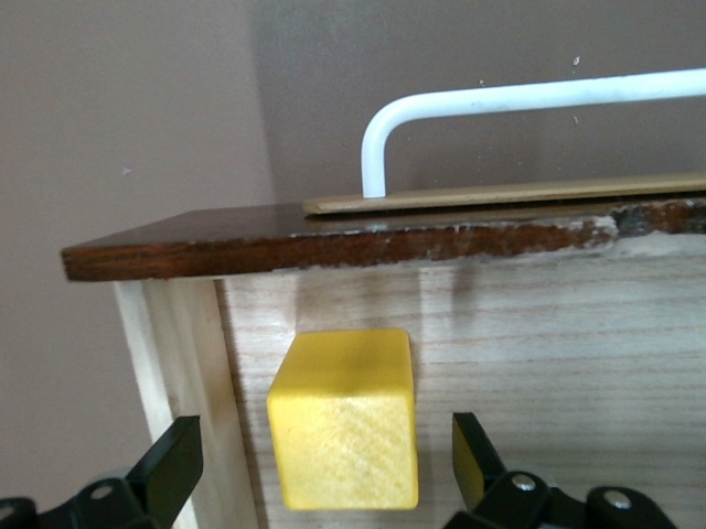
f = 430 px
1. How far is the white loop handle from the fingertips along the camera's axes (x right, y up, z backward)? Express x, y, z in centimetres as the signed offset from the fingertips to it.
(12.0, 12.0, 2.4)
